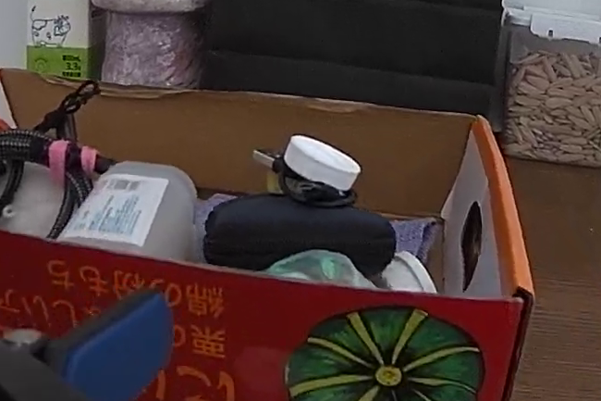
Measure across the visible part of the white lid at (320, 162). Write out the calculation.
Physical span ~ 3.0 cm
Opposite edges: (286, 148), (356, 178)
Apparent span = sqrt((356 - 286)**2 + (178 - 148)**2) = 76 px
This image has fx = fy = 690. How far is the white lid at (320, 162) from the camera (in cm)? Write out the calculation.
Distance = focal length * physical span / apparent span = 690 * 3.0 / 76 = 27.2 cm
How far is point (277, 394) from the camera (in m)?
0.204
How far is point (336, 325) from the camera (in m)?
0.194
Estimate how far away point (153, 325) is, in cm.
11.0
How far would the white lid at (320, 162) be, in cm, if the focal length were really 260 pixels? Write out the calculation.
Distance = focal length * physical span / apparent span = 260 * 3.0 / 76 = 10.3 cm
